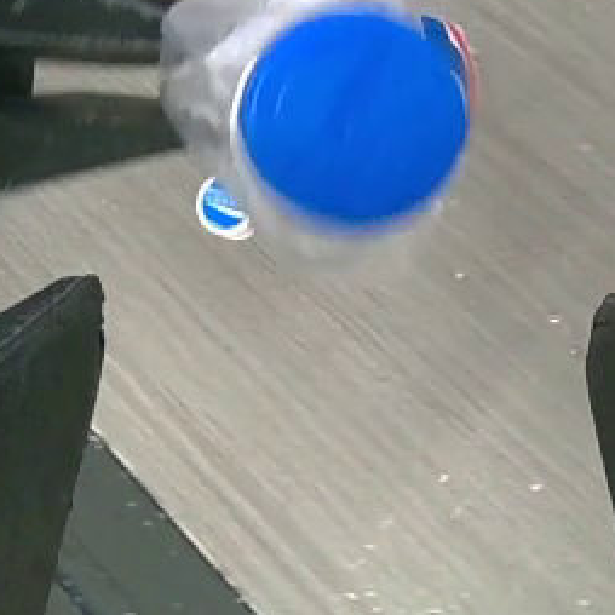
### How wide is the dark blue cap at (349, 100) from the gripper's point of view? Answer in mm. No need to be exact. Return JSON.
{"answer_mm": 30}

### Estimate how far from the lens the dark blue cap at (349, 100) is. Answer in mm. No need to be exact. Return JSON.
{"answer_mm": 124}

